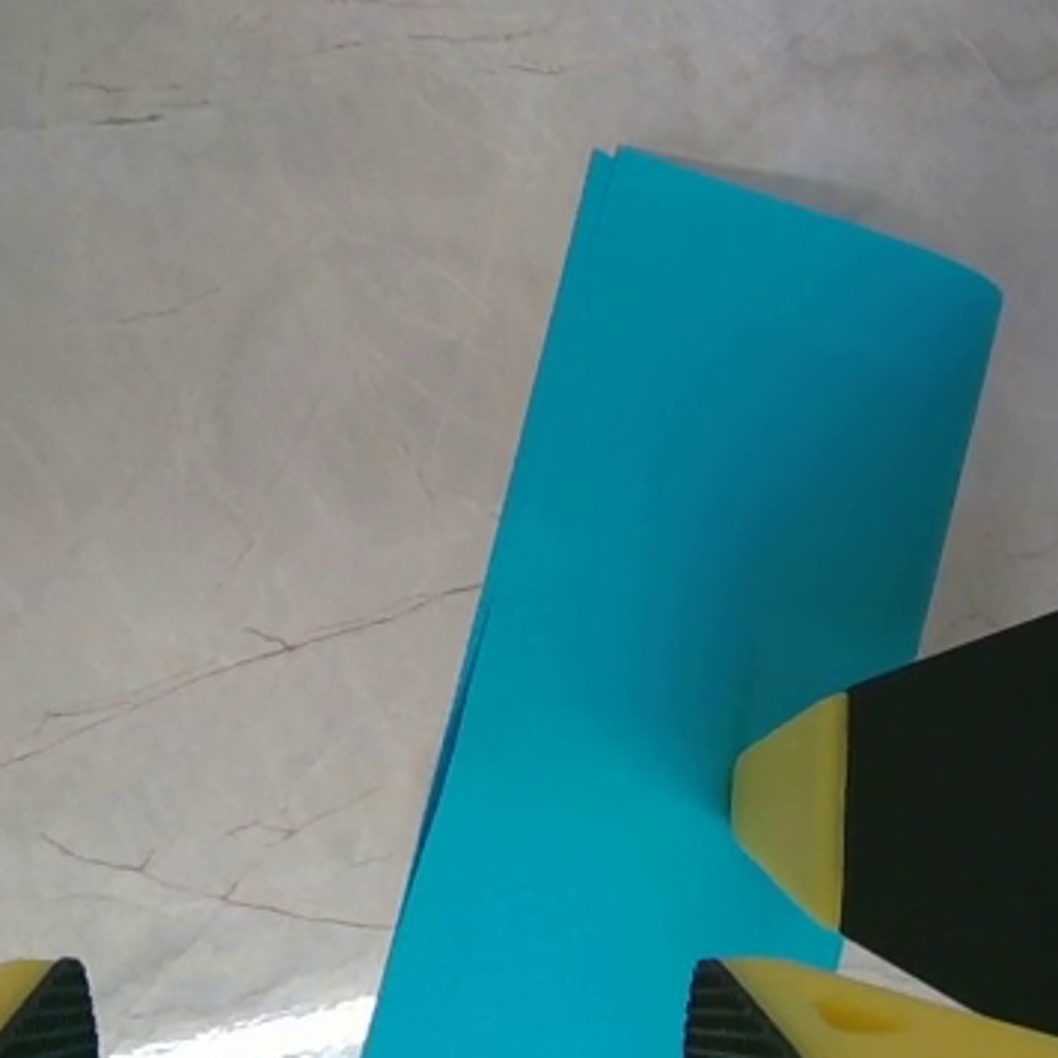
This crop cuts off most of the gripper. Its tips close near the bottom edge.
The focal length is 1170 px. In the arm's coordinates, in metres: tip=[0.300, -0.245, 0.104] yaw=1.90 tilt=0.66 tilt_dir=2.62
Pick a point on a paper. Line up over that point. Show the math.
Paper: at (696, 723)
Going straight down, the gripper lands at: (80, 807)
Offset right in the picture ≈ 0.114 m
Offset up in the picture ≈ 0.003 m
Picture right, in the arm's axes = (cos(yaw), sin(yaw)) = (cos(1.90), sin(1.90)) = (-0.323, 0.946)
Picture up, in the arm's axes = (-sin(yaw), cos(yaw)) = (-0.946, -0.323)
Move = offset right × picture right + offset up × picture up = 0.114 × (-0.323, 0.946) + 0.003 × (-0.946, -0.323) = (-0.040, 0.107) m
New position = tip + move = (0.300, -0.245) + (-0.040, 0.107) = (0.260, -0.138) m
Length of the move = √((-0.040)² + 0.107²) = 0.114 m
Lined up before the move (within 0.02 m)? 0.114 ≥ 0.02, so no
